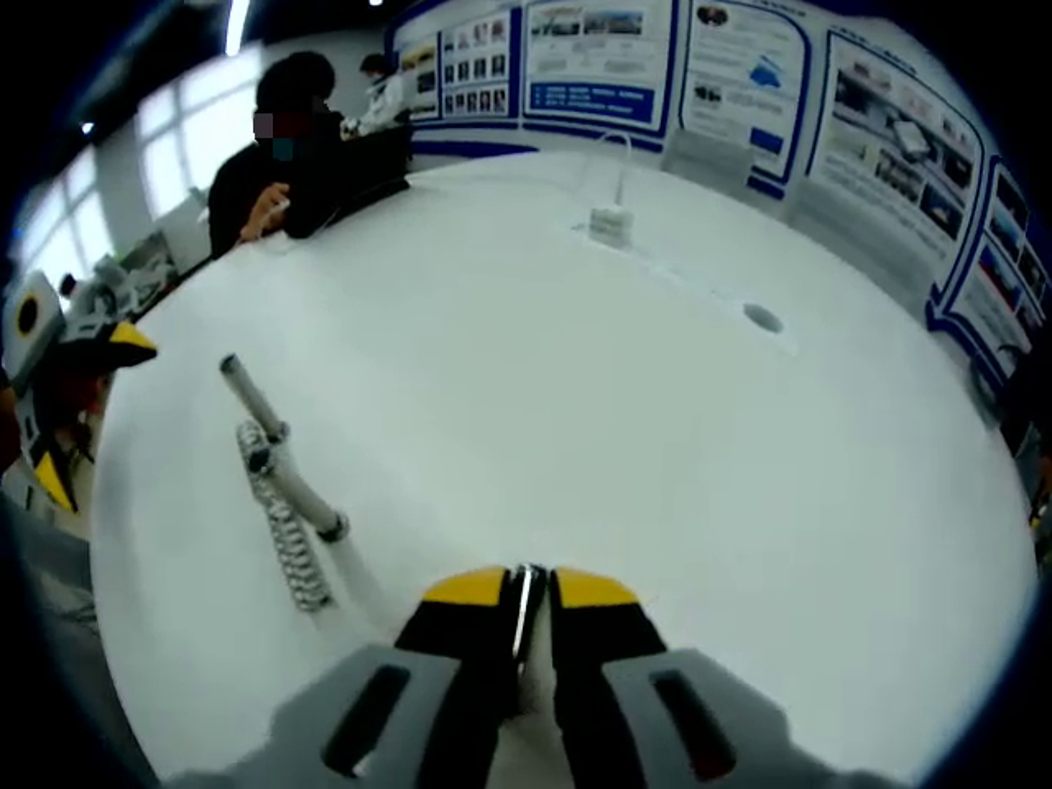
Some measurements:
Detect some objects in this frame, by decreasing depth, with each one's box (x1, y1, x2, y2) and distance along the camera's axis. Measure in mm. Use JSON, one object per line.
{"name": "black laptop", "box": [283, 127, 411, 238], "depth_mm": 387}
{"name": "white power adapter", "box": [588, 205, 633, 250], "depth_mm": 292}

